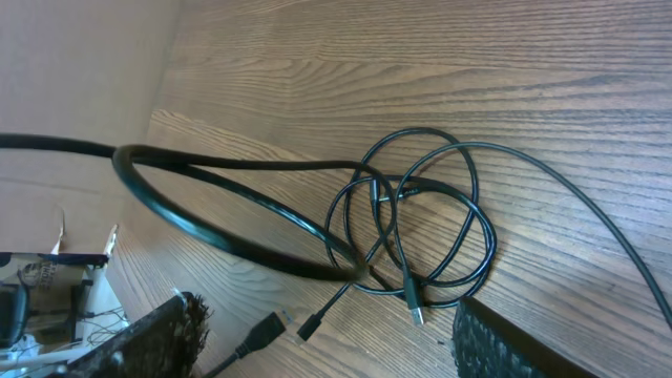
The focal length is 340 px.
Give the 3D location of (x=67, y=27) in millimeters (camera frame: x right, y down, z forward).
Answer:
(-530, -319, 673)

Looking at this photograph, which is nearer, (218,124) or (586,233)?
(586,233)

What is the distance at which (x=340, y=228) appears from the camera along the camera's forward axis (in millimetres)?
371

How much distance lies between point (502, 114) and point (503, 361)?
0.26 metres

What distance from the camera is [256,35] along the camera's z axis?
558 mm

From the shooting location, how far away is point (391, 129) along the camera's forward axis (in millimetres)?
353

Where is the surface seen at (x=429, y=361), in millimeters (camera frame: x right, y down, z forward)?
(82, 147, 285)

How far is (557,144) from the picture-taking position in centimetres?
25.3

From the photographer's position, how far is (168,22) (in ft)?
2.60

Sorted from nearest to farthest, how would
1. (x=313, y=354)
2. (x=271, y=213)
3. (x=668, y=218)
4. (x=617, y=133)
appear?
(x=668, y=218)
(x=617, y=133)
(x=313, y=354)
(x=271, y=213)

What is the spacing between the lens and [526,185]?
26.1 cm

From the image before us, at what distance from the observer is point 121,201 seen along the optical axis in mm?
806

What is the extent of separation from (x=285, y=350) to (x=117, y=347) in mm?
367

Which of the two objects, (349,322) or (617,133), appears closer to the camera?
(617,133)

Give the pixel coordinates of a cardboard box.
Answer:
(44, 274)

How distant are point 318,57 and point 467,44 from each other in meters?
0.20

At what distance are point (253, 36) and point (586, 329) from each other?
1.875 ft

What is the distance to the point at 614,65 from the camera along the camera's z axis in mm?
239
